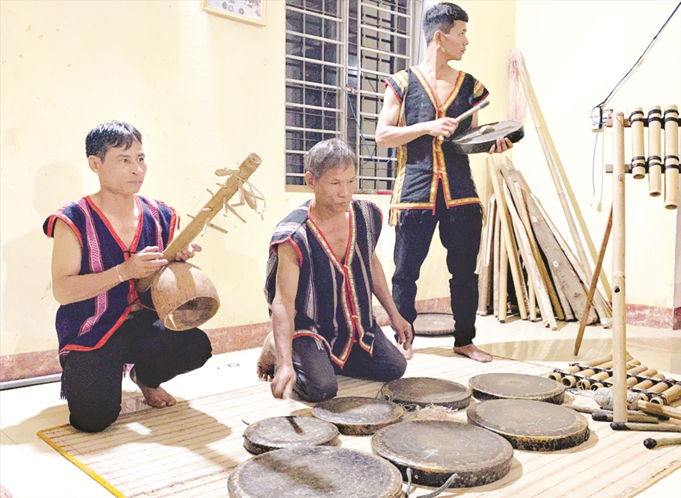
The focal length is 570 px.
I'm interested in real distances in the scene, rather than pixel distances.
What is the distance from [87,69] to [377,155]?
229 cm

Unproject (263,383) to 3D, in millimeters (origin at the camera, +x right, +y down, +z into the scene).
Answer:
(-383, 666, 2793)

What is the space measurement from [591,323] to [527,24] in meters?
2.76

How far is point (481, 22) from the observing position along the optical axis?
4902 mm

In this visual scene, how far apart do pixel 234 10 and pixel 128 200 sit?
5.29 ft

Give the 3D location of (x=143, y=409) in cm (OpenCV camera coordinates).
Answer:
(-84, 68, 240)

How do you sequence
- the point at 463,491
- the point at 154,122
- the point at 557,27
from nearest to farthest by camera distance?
the point at 463,491
the point at 154,122
the point at 557,27

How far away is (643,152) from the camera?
219 centimetres

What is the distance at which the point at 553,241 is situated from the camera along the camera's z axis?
15.3 ft

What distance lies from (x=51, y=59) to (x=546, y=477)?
2828mm

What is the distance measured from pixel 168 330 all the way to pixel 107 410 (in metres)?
0.37

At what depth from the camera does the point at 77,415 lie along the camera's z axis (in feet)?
6.91

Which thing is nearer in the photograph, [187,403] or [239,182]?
[239,182]

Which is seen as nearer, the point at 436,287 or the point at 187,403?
the point at 187,403

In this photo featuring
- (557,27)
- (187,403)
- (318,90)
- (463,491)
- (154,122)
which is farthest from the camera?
(557,27)

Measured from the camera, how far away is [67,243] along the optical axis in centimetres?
212

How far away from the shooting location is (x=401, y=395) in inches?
94.4

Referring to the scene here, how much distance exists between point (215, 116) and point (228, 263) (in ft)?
2.87

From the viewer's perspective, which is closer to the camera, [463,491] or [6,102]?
[463,491]

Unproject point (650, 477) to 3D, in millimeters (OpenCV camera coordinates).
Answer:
(969, 713, 1765)

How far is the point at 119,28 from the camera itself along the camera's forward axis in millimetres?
2967

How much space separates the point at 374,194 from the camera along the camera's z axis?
14.2 ft

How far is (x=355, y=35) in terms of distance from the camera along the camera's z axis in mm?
4316
